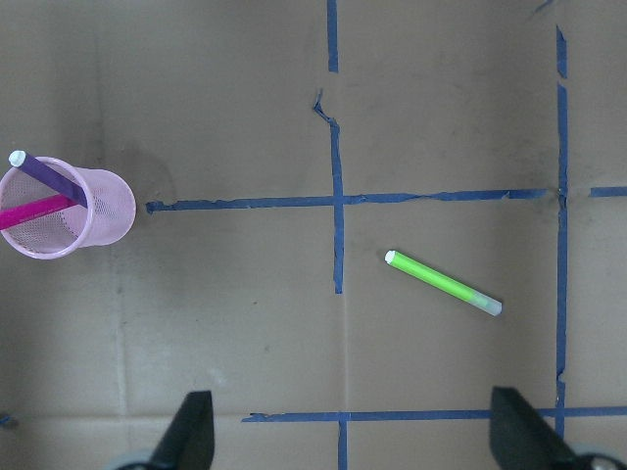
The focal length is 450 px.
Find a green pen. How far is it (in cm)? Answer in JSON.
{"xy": [397, 259], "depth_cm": 47.8}
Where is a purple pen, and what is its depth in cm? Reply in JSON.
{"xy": [21, 159], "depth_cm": 37.5}
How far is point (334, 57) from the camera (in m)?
0.478
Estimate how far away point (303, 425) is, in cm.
50.5
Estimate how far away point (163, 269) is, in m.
0.498
